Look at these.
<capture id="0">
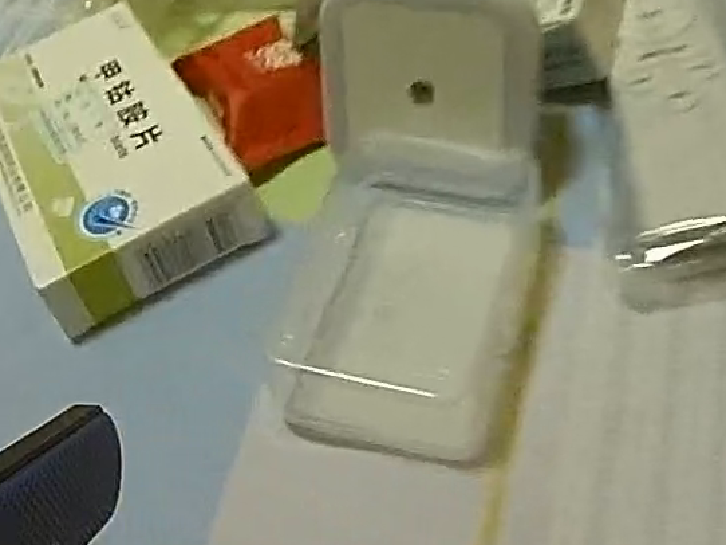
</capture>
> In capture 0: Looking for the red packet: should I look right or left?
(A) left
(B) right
A
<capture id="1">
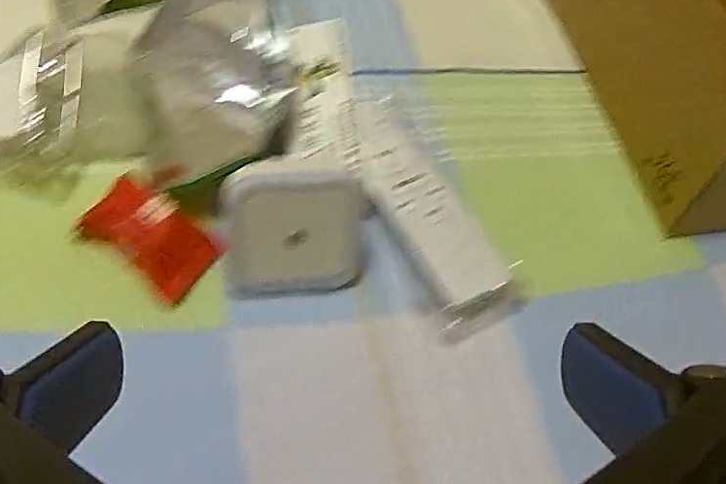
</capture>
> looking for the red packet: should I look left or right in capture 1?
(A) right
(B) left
B
